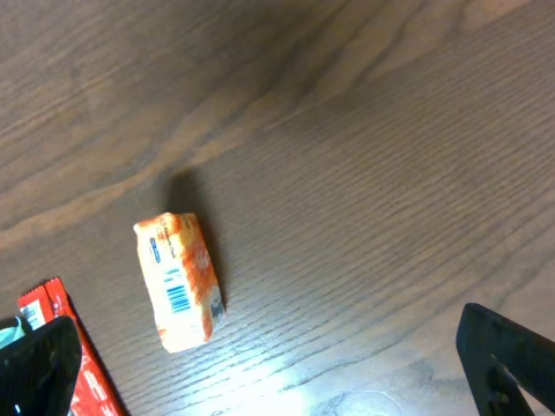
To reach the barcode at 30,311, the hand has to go left.
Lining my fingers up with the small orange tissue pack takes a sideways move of 4.4 cm left.
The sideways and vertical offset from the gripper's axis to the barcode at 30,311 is 16.3 cm left and 10.6 cm down.
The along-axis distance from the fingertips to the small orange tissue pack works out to 9.7 cm.
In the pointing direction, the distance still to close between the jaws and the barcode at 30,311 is 13.6 cm.
